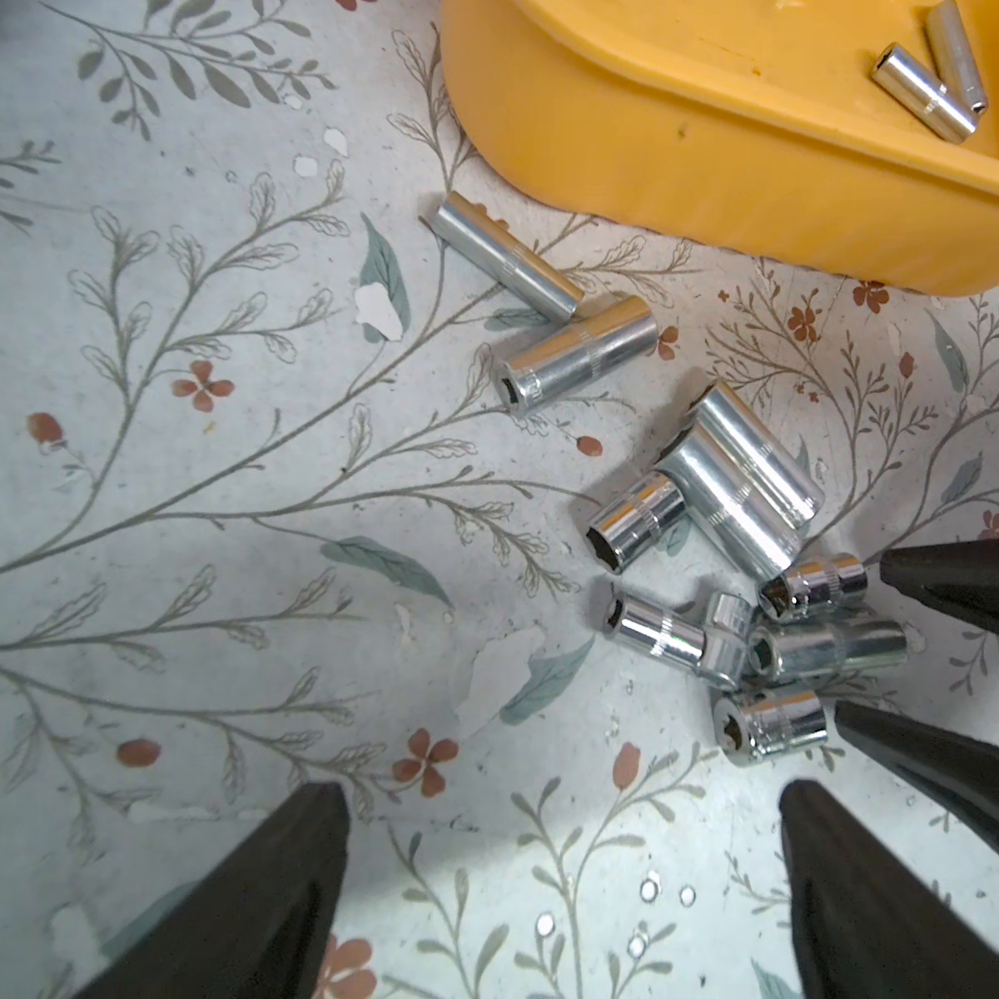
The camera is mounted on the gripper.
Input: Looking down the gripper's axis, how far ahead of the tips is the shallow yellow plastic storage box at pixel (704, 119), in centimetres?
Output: 8.5 centimetres forward.
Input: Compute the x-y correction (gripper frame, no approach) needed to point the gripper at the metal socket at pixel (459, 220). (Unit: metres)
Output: To line the gripper up with the metal socket at pixel (459, 220) in its own frame, it should move 0.032 metres to the left and 0.081 metres up.
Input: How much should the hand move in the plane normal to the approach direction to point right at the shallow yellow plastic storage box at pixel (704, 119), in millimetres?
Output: The gripper should go 30 millimetres to the right and 102 millimetres up.
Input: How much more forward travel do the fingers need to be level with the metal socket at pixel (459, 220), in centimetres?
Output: That'd be 10.9 centimetres.
